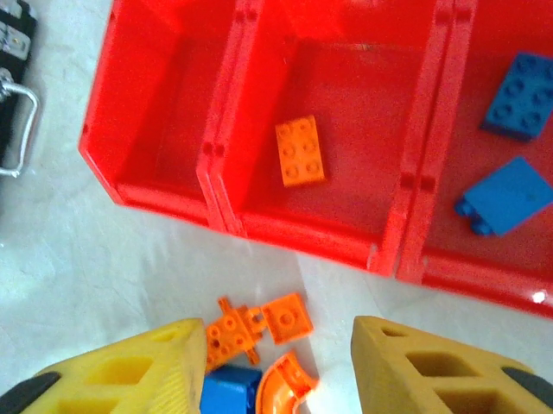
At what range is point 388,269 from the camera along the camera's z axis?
0.210 metres

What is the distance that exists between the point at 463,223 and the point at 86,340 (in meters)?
0.361

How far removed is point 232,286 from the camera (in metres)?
0.292

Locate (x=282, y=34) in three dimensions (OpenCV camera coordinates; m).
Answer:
(0.007, -0.125, 0.244)

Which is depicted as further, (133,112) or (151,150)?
(151,150)

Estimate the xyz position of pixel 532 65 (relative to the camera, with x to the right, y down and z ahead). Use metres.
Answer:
(0.159, -0.087, 0.206)

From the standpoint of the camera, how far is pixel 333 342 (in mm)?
258

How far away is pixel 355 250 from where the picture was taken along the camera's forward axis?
21.9 cm

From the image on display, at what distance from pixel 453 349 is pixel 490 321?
193 mm

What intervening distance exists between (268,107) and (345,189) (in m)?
0.085

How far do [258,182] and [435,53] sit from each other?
14.2 cm

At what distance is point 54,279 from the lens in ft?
1.201

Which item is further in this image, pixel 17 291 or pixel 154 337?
pixel 17 291

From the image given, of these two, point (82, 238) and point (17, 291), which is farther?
point (17, 291)

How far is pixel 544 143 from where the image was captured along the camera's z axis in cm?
21.9

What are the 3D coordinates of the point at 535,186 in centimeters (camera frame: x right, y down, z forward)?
(14.9, -1.2, 19.1)

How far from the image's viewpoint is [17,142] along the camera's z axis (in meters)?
0.402

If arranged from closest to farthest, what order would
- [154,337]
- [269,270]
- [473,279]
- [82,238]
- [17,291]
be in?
1. [154,337]
2. [473,279]
3. [269,270]
4. [82,238]
5. [17,291]

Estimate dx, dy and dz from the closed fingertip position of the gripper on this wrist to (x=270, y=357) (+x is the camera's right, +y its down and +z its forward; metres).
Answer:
(-0.003, 0.086, 0.181)

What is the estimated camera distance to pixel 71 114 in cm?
37.7

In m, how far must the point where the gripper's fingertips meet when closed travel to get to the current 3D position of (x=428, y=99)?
0.145

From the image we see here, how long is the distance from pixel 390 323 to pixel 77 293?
0.361 metres

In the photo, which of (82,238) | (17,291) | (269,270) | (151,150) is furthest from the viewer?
(17,291)

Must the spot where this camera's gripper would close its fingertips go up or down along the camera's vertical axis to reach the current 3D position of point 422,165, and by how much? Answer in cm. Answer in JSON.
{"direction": "up", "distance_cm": 5.7}

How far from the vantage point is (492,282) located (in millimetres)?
188

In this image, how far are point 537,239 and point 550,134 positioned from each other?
2.70 inches

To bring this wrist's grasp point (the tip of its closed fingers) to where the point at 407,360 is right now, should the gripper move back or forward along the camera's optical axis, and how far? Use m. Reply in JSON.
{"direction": "back", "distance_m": 0.026}
